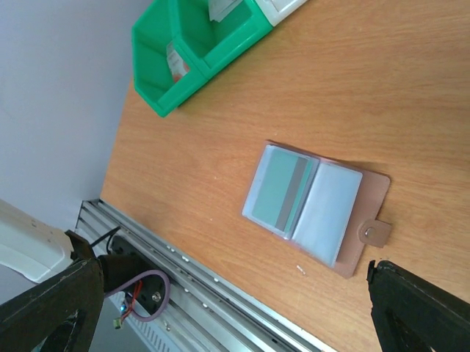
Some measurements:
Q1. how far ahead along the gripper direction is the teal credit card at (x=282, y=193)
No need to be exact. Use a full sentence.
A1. The axial distance from the jaws to the teal credit card at (x=282, y=193) is 217 mm.

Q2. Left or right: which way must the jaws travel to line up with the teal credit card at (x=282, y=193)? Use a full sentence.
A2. The teal credit card at (x=282, y=193) lies to the gripper's right.

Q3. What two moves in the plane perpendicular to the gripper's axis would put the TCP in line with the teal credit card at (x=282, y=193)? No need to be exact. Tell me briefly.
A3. You'd move 54 mm right and 91 mm down.

